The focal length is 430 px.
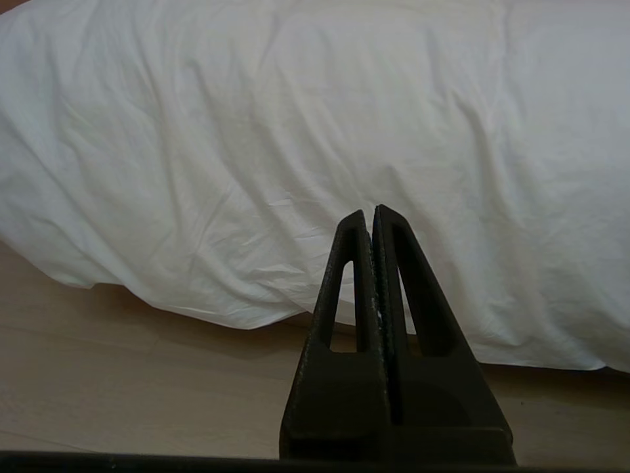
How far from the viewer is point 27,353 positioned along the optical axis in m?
0.890

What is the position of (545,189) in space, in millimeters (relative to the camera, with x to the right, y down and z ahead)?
(252, -51, 454)

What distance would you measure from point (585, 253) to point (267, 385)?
58.8cm

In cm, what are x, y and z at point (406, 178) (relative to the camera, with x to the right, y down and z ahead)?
(10.6, -6.6, 48.6)

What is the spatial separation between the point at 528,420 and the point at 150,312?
31.05 inches

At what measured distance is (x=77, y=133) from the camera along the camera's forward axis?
58.8 cm

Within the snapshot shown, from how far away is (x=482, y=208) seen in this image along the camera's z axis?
48.2 cm

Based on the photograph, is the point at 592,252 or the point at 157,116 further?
the point at 157,116

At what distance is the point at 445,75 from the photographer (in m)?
0.487

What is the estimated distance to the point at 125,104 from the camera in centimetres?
57.2

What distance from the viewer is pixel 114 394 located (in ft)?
2.671

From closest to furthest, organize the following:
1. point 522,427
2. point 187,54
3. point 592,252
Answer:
point 592,252 < point 187,54 < point 522,427

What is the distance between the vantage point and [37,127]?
0.599 metres

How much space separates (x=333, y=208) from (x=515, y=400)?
540 mm

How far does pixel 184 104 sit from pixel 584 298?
543 millimetres

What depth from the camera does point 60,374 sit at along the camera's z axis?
33.36 inches

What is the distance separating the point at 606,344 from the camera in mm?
520

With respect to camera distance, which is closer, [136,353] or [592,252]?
[592,252]

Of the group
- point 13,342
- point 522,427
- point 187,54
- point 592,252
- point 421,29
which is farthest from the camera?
point 13,342

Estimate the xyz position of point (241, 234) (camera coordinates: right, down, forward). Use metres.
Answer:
(-0.098, -0.003, 0.588)

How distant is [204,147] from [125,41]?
180 mm

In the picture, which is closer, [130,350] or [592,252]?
[592,252]

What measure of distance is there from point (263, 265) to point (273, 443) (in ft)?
1.129
